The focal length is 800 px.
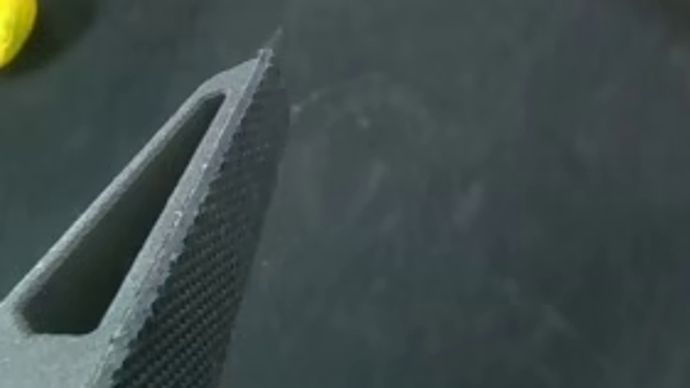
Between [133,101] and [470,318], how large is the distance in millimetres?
211

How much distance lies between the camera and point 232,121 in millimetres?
115

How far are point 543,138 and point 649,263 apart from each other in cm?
6.7

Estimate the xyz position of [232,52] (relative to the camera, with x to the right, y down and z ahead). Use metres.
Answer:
(-0.053, -0.069, 0.403)

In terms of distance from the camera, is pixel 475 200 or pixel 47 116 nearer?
pixel 475 200

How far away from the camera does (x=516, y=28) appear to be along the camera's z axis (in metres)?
0.34

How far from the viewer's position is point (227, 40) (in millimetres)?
407

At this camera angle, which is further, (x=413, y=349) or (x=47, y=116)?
(x=47, y=116)

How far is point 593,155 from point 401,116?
0.286 feet

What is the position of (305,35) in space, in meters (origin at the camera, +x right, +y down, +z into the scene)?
(-0.017, -0.075, 0.386)

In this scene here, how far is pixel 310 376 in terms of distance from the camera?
1.081ft

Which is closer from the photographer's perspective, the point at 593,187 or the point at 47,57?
the point at 593,187

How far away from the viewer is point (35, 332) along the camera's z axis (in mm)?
91

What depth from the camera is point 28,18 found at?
0.46 m

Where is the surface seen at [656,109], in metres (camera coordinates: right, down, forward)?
(0.122, -0.033, 0.295)

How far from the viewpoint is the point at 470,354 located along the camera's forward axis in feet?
0.99

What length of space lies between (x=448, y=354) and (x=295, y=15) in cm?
18.1

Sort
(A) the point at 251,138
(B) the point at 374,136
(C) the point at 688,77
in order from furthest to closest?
(B) the point at 374,136, (C) the point at 688,77, (A) the point at 251,138

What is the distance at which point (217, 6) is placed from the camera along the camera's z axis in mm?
417

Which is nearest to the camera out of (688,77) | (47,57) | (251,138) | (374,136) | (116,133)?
(251,138)

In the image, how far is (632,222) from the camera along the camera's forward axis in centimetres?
28.7
